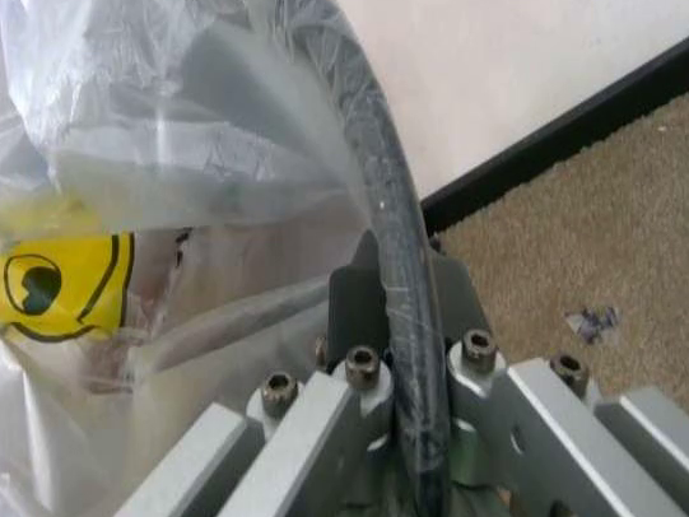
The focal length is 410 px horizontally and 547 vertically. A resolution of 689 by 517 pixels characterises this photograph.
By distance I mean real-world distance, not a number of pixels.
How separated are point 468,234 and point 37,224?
0.44m

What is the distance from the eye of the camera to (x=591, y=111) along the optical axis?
436mm

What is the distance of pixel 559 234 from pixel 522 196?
57 millimetres

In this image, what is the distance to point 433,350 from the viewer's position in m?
0.09

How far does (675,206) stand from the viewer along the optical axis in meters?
0.40

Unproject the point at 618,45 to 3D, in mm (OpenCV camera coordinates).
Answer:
(270, -158, 401)

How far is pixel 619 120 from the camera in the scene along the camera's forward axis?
442 millimetres

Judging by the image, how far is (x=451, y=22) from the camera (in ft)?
1.23

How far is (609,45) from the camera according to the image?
40.0cm

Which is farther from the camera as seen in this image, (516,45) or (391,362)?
(516,45)

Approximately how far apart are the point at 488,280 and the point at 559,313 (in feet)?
0.26

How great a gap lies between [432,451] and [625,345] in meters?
0.38

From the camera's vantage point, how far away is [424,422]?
87 millimetres

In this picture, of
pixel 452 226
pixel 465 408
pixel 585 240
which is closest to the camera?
pixel 465 408

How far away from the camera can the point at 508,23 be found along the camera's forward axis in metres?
0.38

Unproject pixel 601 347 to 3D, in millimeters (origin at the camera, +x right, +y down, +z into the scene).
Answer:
(242, 62, 386)

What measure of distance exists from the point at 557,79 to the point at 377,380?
419mm

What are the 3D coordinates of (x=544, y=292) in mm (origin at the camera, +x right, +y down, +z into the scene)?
(210, 27, 434)

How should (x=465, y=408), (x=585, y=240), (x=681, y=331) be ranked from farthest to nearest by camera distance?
1. (x=585, y=240)
2. (x=681, y=331)
3. (x=465, y=408)

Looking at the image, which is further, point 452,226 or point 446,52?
point 452,226

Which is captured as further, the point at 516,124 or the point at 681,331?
the point at 516,124

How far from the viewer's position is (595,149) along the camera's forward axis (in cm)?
45.6

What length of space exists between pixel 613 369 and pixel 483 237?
17.1cm
